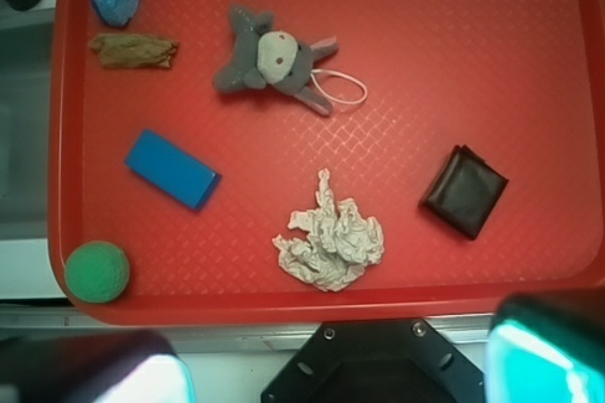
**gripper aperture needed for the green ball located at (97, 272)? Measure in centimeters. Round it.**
It measures about 4 centimetres.

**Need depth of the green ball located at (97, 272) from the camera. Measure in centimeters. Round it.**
Maybe 25 centimetres.

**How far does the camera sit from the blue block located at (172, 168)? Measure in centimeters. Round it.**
The blue block located at (172, 168) sits about 28 centimetres away.

